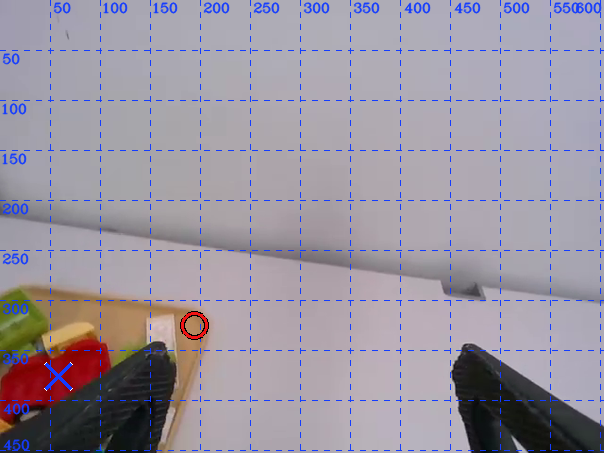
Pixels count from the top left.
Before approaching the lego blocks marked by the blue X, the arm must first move 0.254 meters left and 0.221 meters down.
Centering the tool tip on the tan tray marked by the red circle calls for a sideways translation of 0.145 meters left.
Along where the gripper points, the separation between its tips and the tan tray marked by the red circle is 0.291 meters.
